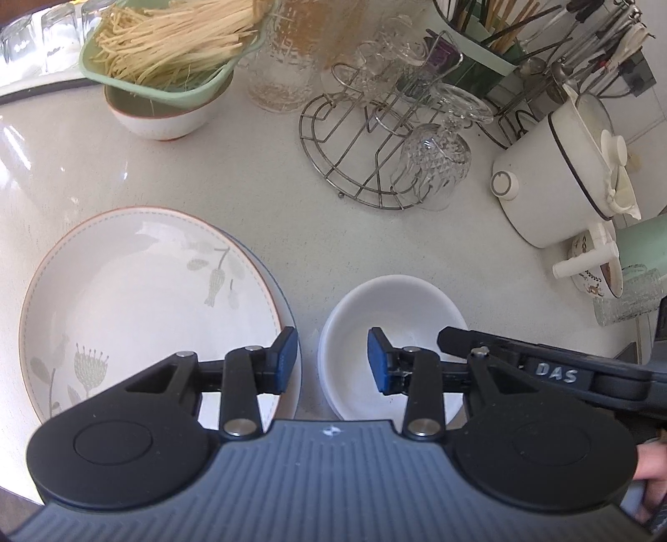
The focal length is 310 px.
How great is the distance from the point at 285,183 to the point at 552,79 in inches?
17.73

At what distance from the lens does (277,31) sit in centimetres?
22.3

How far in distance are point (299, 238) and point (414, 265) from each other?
0.121 m

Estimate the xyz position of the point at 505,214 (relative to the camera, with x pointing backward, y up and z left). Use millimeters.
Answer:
(-404, 70, -252)

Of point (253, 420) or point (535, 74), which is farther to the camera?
point (535, 74)

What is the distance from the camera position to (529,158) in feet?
1.124

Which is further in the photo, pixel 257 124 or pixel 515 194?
pixel 515 194

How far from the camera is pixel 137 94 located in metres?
0.161

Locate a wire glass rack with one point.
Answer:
(367, 158)

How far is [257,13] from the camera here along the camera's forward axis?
0.487 feet

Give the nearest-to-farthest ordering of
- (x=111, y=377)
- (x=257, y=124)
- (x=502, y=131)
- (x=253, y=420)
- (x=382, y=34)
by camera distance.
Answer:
(x=253, y=420)
(x=111, y=377)
(x=382, y=34)
(x=257, y=124)
(x=502, y=131)

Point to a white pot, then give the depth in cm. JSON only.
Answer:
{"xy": [554, 175], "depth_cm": 30.8}

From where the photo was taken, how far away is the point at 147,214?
7.16 inches

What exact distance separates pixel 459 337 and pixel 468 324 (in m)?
0.139

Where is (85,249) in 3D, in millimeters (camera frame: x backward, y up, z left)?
(-168, 9, 173)

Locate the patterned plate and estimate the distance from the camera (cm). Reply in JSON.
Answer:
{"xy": [146, 304], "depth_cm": 20.2}

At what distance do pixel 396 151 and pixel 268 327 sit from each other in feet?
0.862

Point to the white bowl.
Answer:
(396, 333)

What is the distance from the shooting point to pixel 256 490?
0.041 meters

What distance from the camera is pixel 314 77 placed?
285mm

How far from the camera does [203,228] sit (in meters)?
0.192
